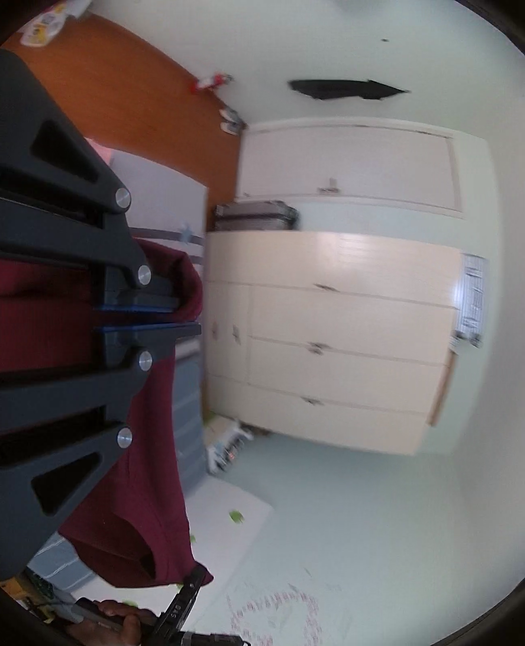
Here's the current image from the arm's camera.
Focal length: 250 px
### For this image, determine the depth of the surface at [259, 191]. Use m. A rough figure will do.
2.1 metres.

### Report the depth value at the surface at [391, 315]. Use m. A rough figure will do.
1.5 metres.

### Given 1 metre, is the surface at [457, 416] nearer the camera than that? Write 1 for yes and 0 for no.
0

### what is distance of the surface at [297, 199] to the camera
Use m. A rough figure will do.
2.0 metres.

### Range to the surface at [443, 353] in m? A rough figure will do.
1.4 metres.

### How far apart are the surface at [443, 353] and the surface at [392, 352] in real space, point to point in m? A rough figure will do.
0.4 metres.

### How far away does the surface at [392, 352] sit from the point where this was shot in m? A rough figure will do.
1.5 metres.

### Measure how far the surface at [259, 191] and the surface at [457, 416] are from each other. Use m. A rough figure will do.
2.9 metres.

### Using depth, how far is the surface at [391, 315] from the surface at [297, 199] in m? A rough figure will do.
1.3 metres.

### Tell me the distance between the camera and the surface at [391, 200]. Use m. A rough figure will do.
1.7 metres.

